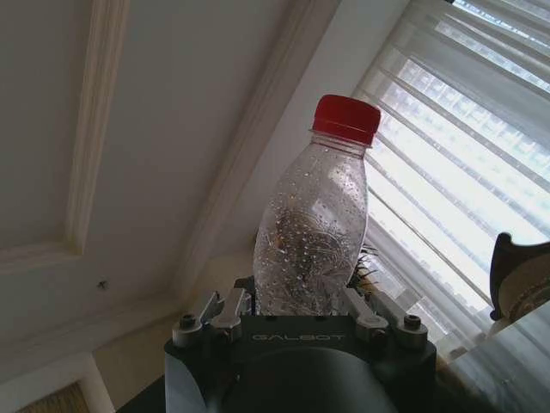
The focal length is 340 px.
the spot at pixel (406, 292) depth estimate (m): 2.65
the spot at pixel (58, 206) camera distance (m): 2.00
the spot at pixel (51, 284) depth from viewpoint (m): 2.25
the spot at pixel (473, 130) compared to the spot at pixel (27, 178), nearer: spot at pixel (27, 178)
